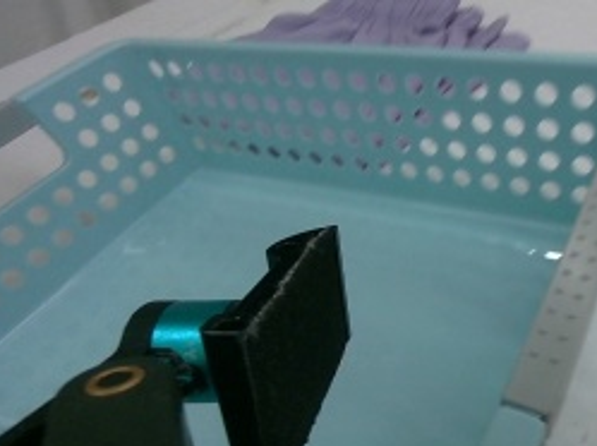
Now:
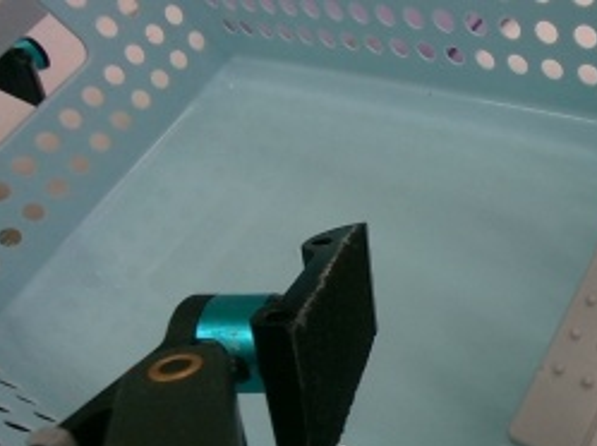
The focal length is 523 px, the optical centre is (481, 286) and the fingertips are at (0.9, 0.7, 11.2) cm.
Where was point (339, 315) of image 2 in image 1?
[301, 323]
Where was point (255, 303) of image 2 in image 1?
[215, 310]
